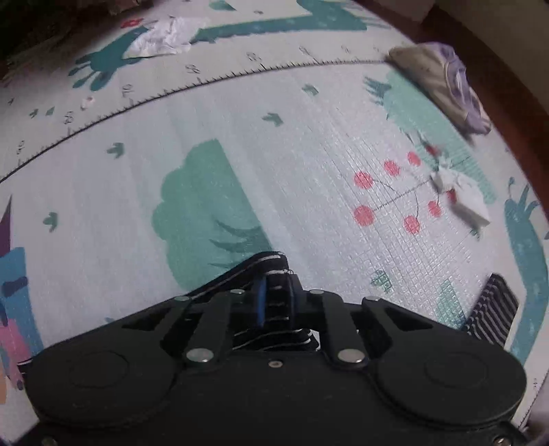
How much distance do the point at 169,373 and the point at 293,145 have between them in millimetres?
266

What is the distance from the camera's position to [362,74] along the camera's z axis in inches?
14.66

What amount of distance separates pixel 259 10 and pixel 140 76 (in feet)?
1.134

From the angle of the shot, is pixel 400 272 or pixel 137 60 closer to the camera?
pixel 400 272

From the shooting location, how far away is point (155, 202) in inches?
9.03

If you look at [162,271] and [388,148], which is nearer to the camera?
[162,271]

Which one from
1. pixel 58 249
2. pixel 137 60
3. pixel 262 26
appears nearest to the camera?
pixel 58 249

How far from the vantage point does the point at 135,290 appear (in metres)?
0.195

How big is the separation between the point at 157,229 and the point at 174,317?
0.536ft

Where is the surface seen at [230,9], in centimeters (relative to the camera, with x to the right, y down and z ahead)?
(-10.7, -49.4, 42.9)

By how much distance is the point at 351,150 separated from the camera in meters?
0.292

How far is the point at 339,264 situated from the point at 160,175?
20.0 centimetres

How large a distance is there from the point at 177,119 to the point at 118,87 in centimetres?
13.8

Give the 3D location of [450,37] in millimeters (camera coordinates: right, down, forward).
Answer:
(816, -867, 736)

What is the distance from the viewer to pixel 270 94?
0.311 metres

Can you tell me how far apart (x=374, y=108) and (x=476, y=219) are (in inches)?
8.83

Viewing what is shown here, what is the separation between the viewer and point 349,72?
369 millimetres

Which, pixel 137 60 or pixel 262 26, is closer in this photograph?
pixel 137 60

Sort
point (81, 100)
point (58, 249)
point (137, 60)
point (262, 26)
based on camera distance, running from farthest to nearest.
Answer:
point (262, 26) → point (137, 60) → point (81, 100) → point (58, 249)

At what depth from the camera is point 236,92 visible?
0.996 ft

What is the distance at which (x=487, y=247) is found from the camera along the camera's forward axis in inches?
10.88

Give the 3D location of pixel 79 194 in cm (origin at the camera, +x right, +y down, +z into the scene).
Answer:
(-21.7, -3.1, 21.8)

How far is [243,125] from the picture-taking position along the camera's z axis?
11.10 inches
